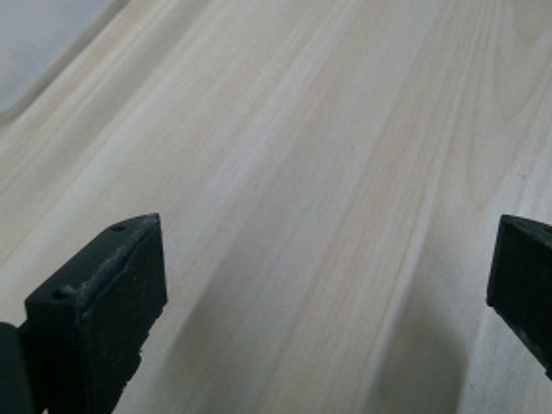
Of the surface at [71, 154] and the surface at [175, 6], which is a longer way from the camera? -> surface at [175, 6]
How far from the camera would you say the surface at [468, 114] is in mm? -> 151
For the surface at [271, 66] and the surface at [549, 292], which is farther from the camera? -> surface at [271, 66]
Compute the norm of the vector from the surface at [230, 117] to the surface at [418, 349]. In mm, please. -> 98
